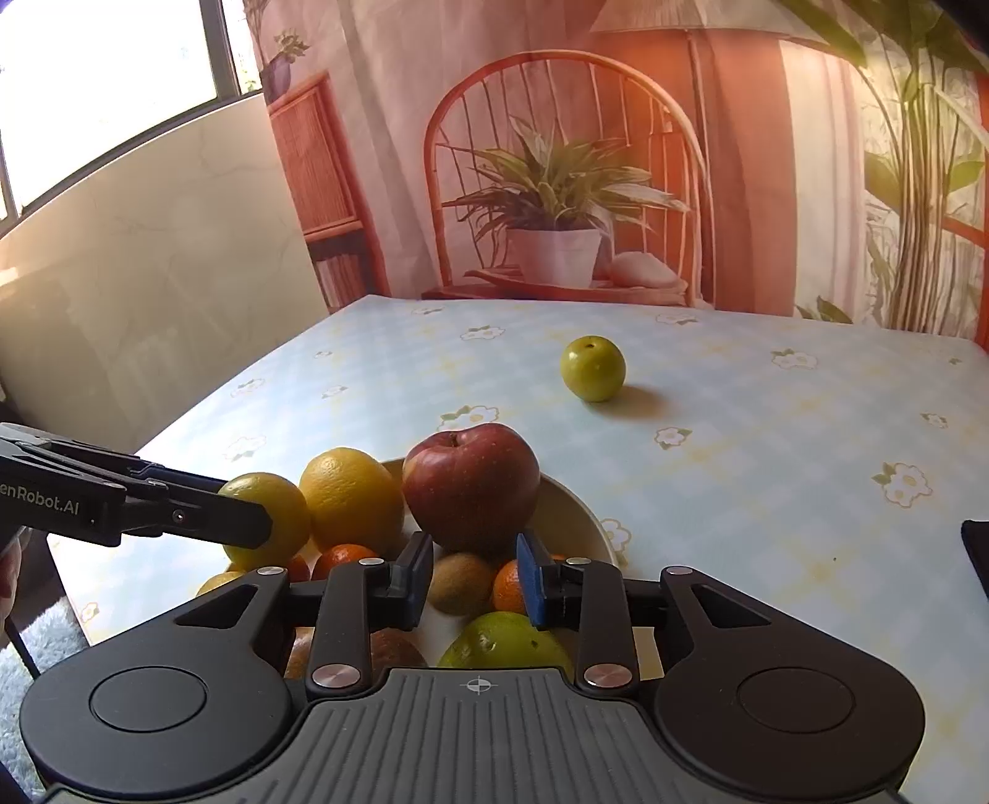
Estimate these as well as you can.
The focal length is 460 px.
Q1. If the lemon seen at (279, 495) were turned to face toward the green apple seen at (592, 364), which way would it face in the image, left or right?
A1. Right.

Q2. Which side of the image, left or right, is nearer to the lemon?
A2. Left.

